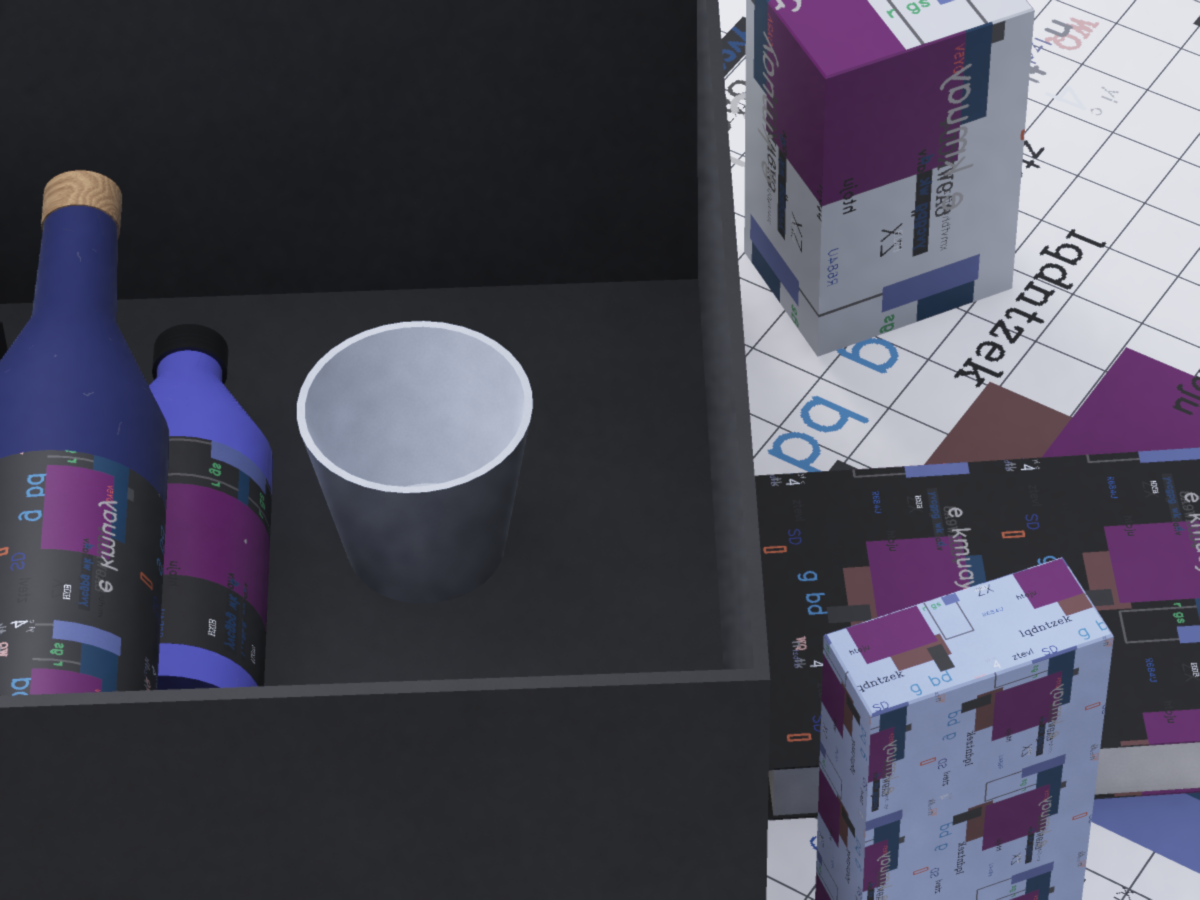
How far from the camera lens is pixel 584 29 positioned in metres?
1.489

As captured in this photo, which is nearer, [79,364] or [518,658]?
[79,364]

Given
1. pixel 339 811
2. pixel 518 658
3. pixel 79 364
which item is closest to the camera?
pixel 339 811

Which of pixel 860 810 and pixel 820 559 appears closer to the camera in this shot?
pixel 860 810

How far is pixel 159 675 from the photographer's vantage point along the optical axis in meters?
1.362

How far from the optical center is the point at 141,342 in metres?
1.574

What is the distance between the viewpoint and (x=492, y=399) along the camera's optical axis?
1470 millimetres

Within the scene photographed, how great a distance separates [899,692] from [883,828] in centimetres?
6.3

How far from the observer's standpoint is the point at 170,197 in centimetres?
154.9

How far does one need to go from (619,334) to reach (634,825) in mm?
392

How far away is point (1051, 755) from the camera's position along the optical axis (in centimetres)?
126.2

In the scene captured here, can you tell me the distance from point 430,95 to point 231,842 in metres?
0.402

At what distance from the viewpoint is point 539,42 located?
4.899ft

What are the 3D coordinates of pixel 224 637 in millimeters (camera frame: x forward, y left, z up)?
(1385, 138, -69)

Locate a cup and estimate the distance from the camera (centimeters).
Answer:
[414, 436], 149.7 centimeters

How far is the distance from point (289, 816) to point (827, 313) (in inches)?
16.76

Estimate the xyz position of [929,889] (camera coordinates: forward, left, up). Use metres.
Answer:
(1.290, -0.112, -0.150)

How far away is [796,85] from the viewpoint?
148.2 cm
